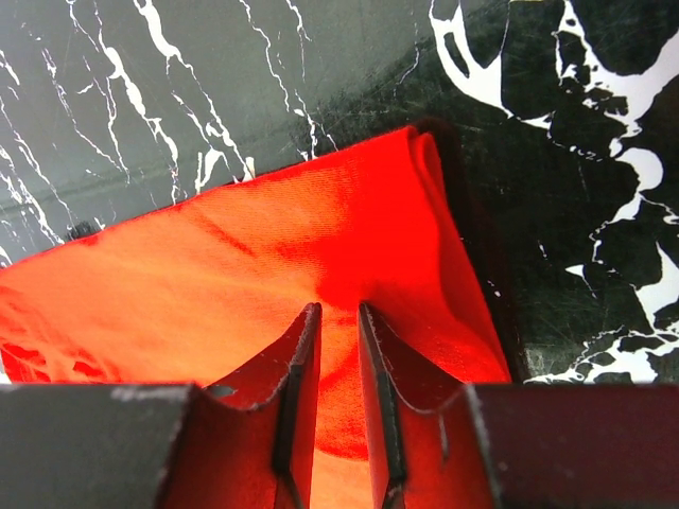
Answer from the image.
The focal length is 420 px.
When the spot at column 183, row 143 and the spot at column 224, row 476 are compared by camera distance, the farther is the spot at column 183, row 143.
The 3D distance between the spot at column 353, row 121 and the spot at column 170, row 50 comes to 8 cm.
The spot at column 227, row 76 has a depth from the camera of 14 cm.
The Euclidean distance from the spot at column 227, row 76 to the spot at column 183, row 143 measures 4 cm.
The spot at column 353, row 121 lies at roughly 12 cm from the camera.
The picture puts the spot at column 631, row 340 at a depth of 11 cm.
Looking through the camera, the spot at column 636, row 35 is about 8 cm away.
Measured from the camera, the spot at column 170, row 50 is 15 cm away.
